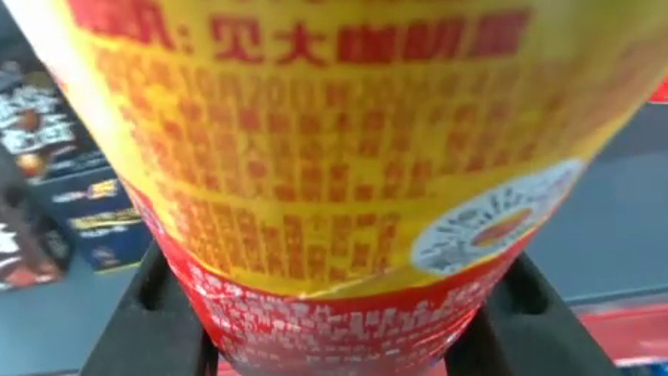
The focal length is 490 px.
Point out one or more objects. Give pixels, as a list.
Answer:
- yellow-and-red noodle cup (327, 140)

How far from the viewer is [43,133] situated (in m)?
0.466

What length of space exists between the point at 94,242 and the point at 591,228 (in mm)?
386

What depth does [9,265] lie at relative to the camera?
37.8 centimetres

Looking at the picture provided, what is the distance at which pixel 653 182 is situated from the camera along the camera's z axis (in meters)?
0.406

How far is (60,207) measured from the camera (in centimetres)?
35.2

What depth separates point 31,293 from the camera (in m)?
0.397

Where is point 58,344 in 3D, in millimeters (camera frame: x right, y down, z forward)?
(-214, 122, 356)

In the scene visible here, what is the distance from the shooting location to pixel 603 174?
0.417 m

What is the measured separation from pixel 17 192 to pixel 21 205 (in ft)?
0.036

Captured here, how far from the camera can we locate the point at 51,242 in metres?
0.392

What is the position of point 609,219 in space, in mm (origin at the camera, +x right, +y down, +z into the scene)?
(204, 24, 383)

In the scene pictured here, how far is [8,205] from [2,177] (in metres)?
0.022

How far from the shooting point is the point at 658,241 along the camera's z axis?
0.364 meters
